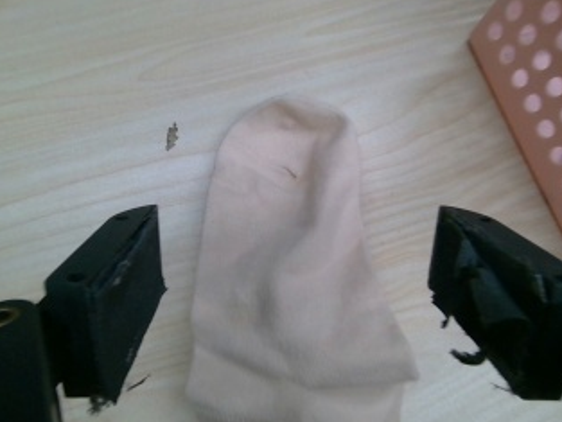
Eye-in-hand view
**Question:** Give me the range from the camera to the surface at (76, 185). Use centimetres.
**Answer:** approximately 19.2 cm

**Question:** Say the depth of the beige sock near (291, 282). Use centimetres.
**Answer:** approximately 15.5 cm

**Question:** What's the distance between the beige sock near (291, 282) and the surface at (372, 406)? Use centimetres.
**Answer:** approximately 6.7 cm

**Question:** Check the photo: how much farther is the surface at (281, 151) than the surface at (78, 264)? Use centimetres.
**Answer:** approximately 13.9 cm

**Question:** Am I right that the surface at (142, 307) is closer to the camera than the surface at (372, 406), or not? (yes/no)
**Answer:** yes

